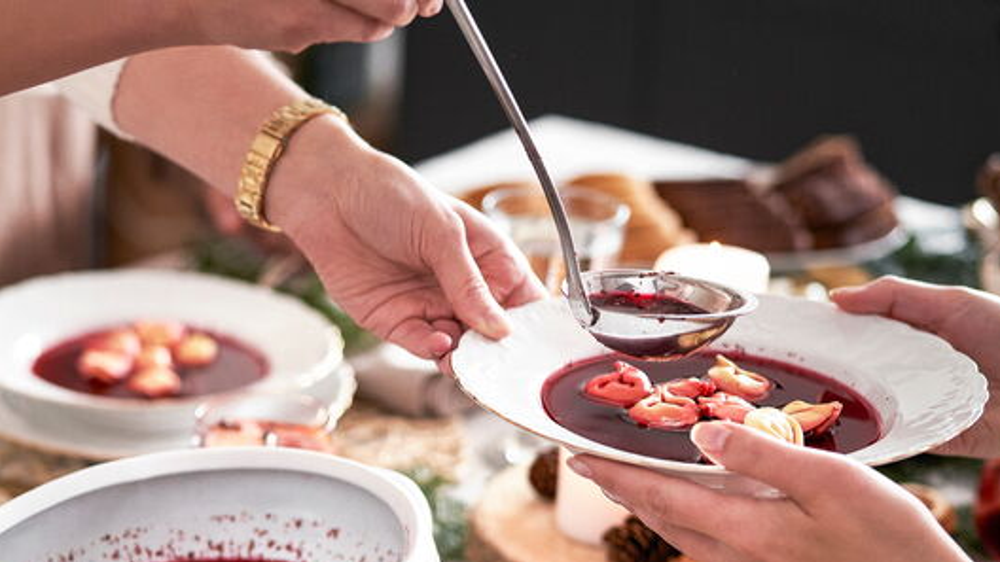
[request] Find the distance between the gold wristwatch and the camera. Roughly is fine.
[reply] ~1.3 m
